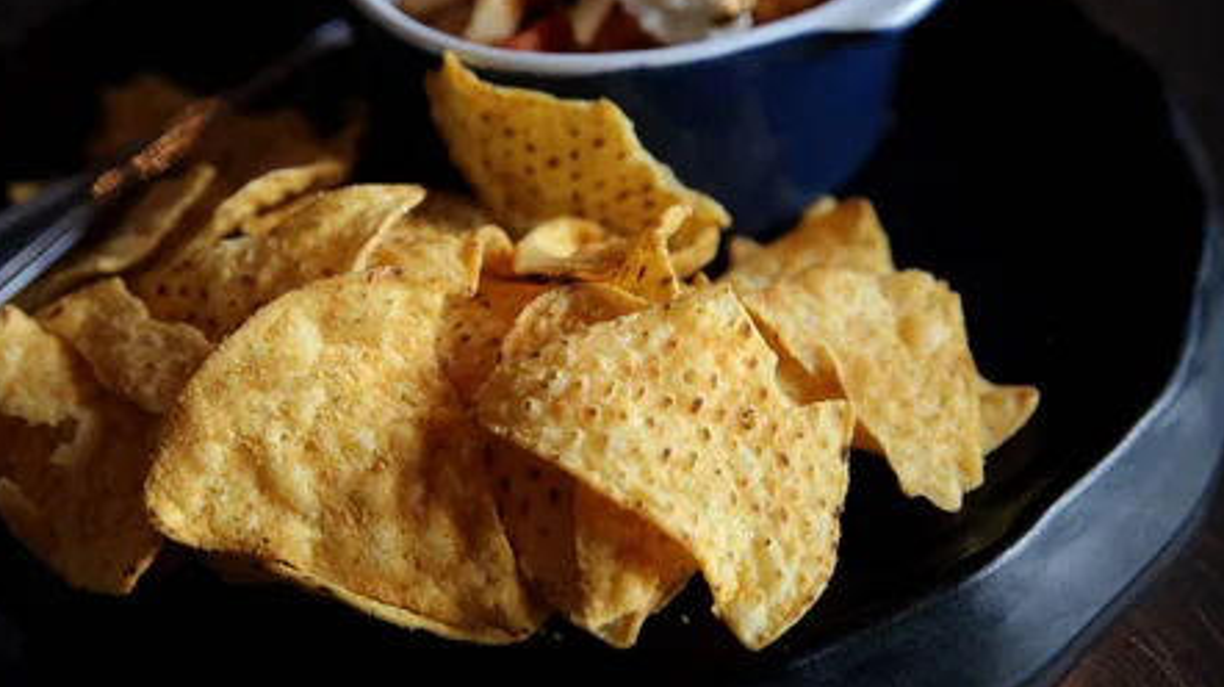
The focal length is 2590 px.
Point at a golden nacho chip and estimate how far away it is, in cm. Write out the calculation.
Location: (344, 461)
Edges: (225, 342), (524, 635)
Size in pixels = √((524 − 225)² + (635 − 342)²) = 419 px
Real size ≈ 6.8 cm
Depth = focal length × real size ÷ size in pixels = 2590 × 6.8 ÷ 419 = 42.0 cm
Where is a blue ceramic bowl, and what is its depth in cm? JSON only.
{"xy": [696, 90], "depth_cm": 47.5}
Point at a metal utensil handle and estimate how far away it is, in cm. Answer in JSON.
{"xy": [34, 234], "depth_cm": 50.1}
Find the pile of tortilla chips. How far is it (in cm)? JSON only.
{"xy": [461, 380], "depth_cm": 43.8}
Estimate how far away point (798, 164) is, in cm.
50.3
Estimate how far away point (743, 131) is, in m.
0.487
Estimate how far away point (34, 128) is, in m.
0.554
